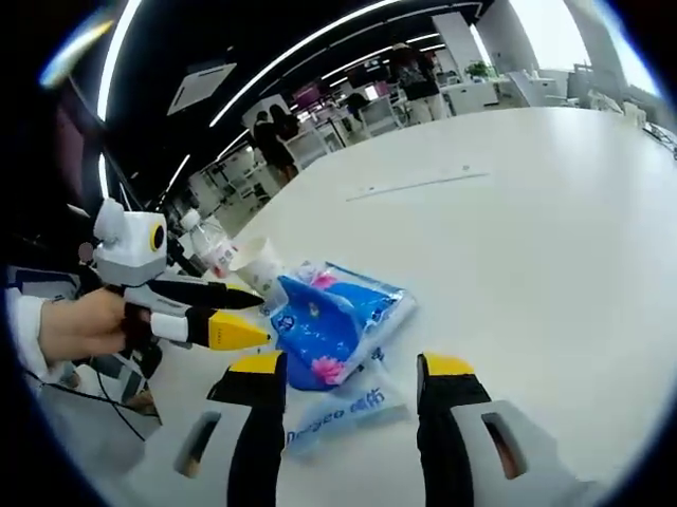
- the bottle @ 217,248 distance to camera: 29.4 cm
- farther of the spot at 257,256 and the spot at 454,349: the spot at 257,256
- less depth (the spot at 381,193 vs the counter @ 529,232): the counter @ 529,232
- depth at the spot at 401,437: 11.9 cm
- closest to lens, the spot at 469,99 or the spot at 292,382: the spot at 292,382
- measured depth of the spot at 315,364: 17.4 cm
